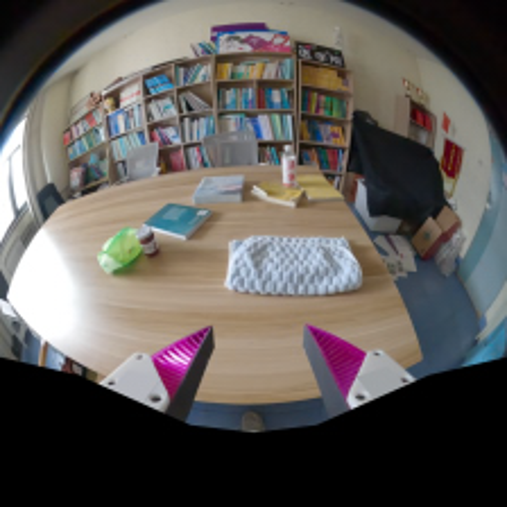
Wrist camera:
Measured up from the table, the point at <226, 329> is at 0 mm.
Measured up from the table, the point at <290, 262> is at 36 mm.
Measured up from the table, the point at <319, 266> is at 42 mm.
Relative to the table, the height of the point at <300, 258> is 34 mm.
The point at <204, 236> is 0 mm above the table.
